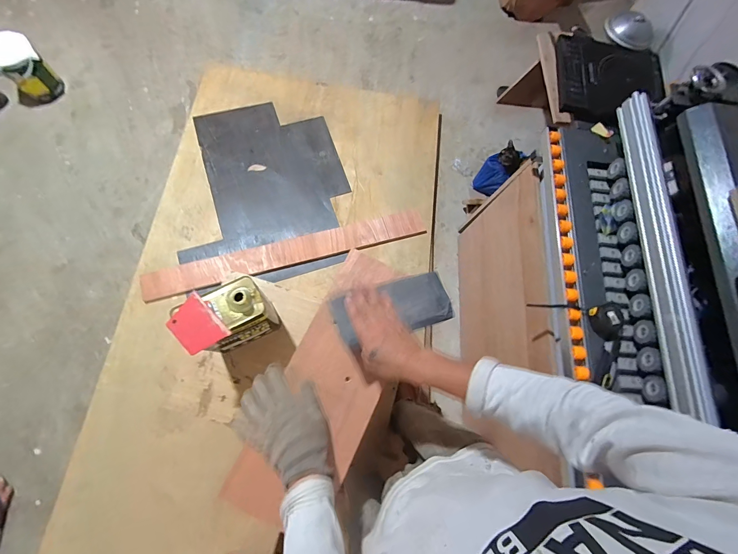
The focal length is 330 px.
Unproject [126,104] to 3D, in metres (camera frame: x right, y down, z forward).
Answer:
(-1.188, -0.842, 1.619)

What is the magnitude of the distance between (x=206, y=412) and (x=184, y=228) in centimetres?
91.4

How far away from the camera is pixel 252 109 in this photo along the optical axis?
164.7 centimetres

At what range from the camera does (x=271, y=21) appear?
189.6cm

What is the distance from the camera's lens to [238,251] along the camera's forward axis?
142.4cm

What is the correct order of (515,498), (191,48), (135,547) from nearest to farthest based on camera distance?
(515,498), (135,547), (191,48)

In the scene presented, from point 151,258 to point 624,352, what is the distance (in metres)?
1.63

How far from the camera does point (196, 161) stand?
5.050 ft

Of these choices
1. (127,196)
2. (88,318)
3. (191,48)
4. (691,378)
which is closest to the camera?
(691,378)

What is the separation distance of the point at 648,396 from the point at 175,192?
1786 mm

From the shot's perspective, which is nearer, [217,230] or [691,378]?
[691,378]

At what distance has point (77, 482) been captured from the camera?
3.656 feet

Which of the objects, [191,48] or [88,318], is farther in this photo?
[191,48]

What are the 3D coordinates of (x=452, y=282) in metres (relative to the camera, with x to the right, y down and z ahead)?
(0.391, 0.026, 1.542)

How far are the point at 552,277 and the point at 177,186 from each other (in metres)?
1.56

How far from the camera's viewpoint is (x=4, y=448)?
117.1 centimetres

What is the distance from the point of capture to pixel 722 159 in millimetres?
657

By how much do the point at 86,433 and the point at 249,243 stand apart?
889 mm

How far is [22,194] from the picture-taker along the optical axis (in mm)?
1457

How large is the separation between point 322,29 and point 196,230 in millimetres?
1402

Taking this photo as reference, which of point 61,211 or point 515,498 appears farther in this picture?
point 61,211

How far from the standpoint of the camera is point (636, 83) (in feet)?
3.12

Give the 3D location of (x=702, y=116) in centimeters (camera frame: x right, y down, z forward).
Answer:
(71.0, -34.2, 70.4)
